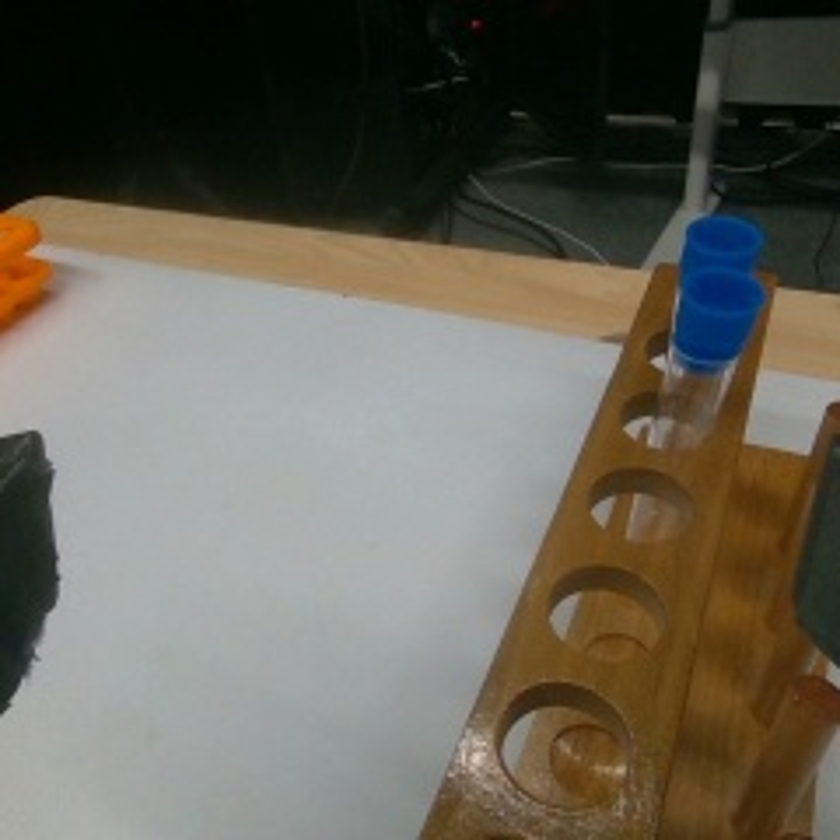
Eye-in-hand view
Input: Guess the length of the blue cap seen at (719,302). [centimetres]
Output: That's around 2.1 cm.
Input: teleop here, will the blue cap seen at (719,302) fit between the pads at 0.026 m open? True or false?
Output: true
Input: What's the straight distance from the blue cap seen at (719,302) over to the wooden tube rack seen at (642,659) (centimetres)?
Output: I get 7.6 cm.
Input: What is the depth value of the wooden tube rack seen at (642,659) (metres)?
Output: Roughly 0.143 m from the viewpoint.
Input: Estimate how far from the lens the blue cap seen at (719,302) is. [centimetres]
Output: Maybe 16.2 cm.
